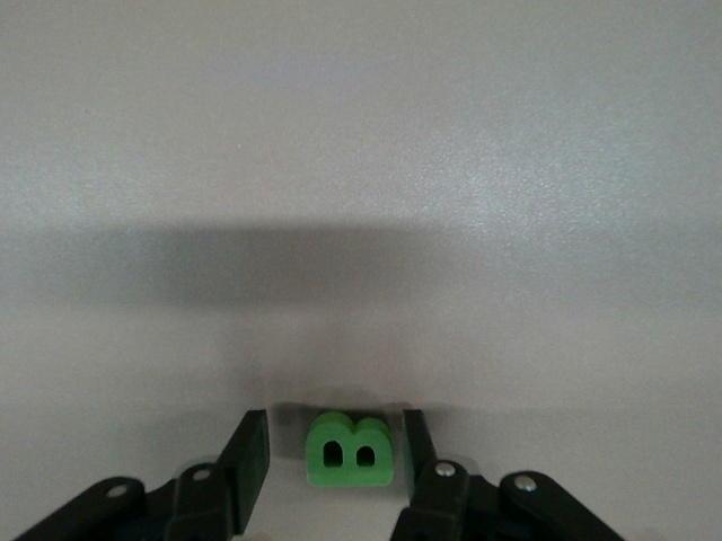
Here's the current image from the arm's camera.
**Question:** From where this photo was taken, how far away is the point at (221, 96)?
**Answer:** 151 mm

**Question:** What's the distance to the point at (627, 162) from the camera position?
**Answer:** 147 mm

**Question:** I want to know how far the point at (292, 461) is from the camera.
**Answer:** 163 mm

